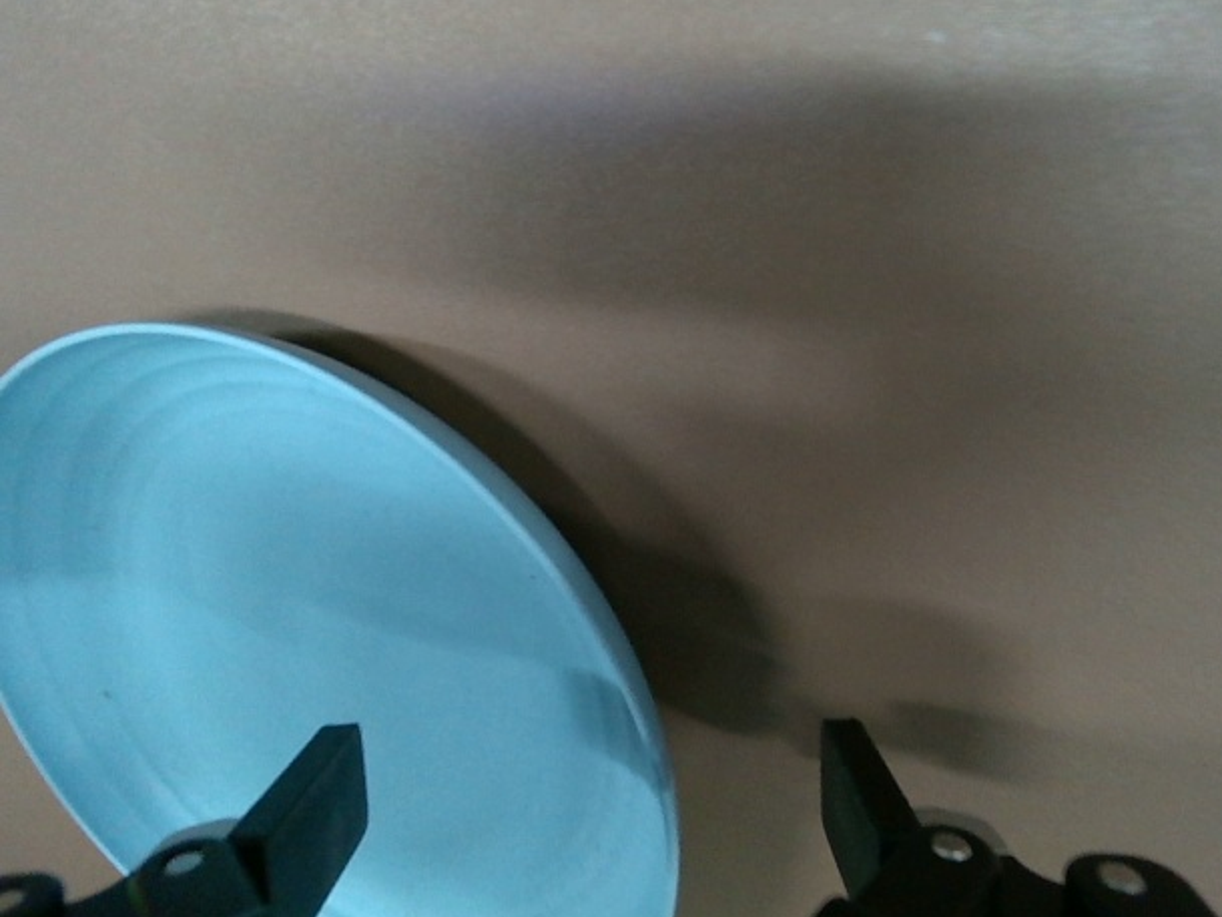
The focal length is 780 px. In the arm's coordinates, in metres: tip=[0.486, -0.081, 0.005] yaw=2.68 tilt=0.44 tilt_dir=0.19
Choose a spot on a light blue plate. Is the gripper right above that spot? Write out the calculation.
Light blue plate: at (255, 554)
Spot straight below the gripper: (610, 706)
Offset right in the image ≈ -0.097 m
Offset up in the image ≈ 0.020 m
Image right, in the arm's axes = (cos(yaw), sin(yaw)) = (cos(2.68), sin(2.68)) = (-0.895, 0.445)
Image up, in the arm's axes = (-sin(yaw), cos(yaw)) = (-0.445, -0.895)
Move = offset right · image right + offset up · image up = -0.097 · (-0.895, 0.445) + 0.020 · (-0.445, -0.895) = (0.078, -0.061) m
New position = tip + move = (0.486, -0.081) + (0.078, -0.061) = (0.564, -0.142) m
Length of the move = √(0.078² + (-0.061)²) = 0.099 m
Lined up (within 0.02 m)? 0.099 ≥ 0.02, so no
